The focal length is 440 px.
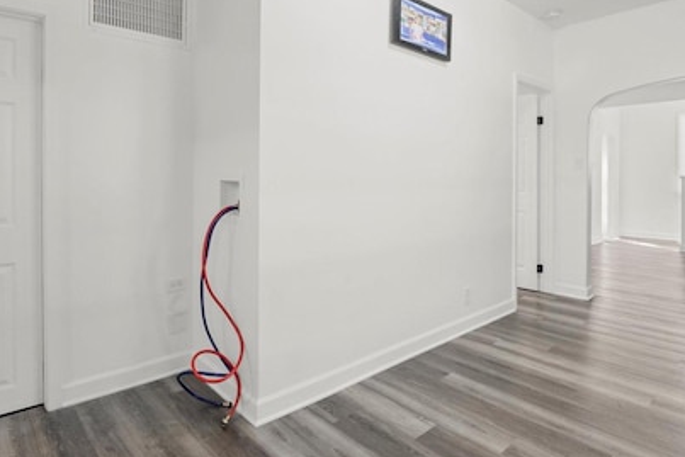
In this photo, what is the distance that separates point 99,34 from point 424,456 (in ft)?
9.54

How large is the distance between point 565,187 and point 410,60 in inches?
105

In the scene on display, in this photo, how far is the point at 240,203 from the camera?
252cm

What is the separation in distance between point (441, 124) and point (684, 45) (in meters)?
2.64

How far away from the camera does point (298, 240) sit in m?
2.55

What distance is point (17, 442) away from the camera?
7.52 ft

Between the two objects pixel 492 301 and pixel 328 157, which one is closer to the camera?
pixel 328 157

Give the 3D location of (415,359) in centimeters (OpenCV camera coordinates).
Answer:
(54, 93, 332)

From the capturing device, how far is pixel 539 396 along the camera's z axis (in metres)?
2.76

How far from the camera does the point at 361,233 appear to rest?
9.49 feet

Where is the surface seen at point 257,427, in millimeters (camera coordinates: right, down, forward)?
(-444, 1031, 2438)

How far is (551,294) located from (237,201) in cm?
389

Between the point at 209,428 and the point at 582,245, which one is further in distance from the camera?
the point at 582,245

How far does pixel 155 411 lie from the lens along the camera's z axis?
259 centimetres

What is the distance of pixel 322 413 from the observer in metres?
2.58

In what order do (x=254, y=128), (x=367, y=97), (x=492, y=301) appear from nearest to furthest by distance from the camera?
1. (x=254, y=128)
2. (x=367, y=97)
3. (x=492, y=301)

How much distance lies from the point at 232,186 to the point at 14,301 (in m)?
1.33

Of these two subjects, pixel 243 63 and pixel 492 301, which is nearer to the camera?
pixel 243 63

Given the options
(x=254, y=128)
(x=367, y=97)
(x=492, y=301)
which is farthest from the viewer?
(x=492, y=301)

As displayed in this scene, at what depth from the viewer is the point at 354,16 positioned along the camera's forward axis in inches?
107

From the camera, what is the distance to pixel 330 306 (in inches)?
109

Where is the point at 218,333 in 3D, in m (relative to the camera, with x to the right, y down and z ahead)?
(-0.77, 0.64, 2.84)

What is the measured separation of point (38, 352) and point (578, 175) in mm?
4907
